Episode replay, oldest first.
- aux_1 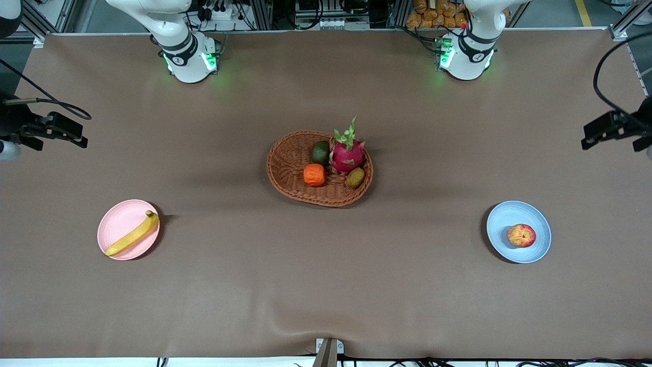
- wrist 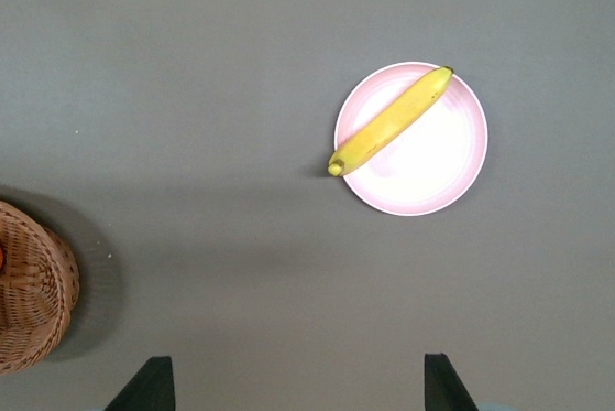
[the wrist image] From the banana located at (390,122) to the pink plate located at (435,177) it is 10.5 cm.
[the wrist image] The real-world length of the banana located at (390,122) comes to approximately 19.1 cm.
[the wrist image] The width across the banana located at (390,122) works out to 3.7 cm.
